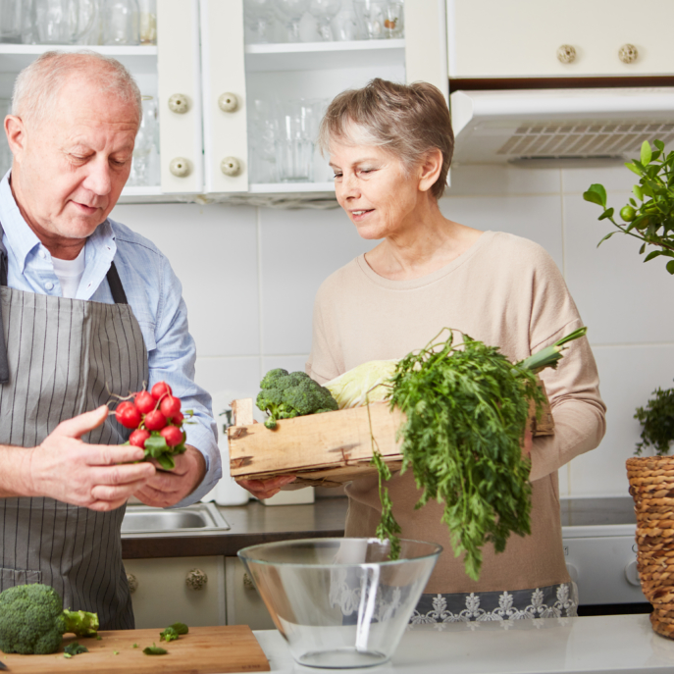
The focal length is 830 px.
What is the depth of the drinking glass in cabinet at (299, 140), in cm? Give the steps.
Edges: (301, 99), (294, 181)
Real size ≈ 20.7 cm
Size in the image = √((301 − 294)² + (181 − 99)²) = 82 px
Depth = focal length × real size / size in the image = 830 × 20.7 / 82 = 209.5 cm
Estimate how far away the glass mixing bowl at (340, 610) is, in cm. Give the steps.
Edges: (238, 554), (442, 549)
Real size ≈ 22.8 cm
Size in the image = √((442 − 238)² + (554 − 549)²) = 204 px
Depth = focal length × real size / size in the image = 830 × 22.8 / 204 = 92.8 cm
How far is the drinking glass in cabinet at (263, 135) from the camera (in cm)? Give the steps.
Edges: (261, 98), (264, 183)
Real size ≈ 21.3 cm
Size in the image = √((264 − 261)² + (183 − 98)²) = 85 px
Depth = focal length × real size / size in the image = 830 × 21.3 / 85 = 208.0 cm
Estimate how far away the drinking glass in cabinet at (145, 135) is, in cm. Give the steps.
Edges: (153, 96), (139, 186)
Real size ≈ 22.5 cm
Size in the image = √((153 − 139)² + (186 − 96)²) = 91 px
Depth = focal length × real size / size in the image = 830 × 22.5 / 91 = 205.2 cm
